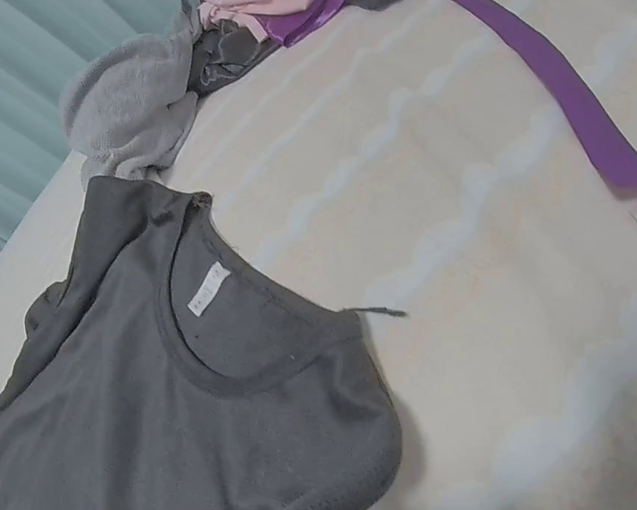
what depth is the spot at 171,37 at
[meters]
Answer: 0.411 m from the camera.
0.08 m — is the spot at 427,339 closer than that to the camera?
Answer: no
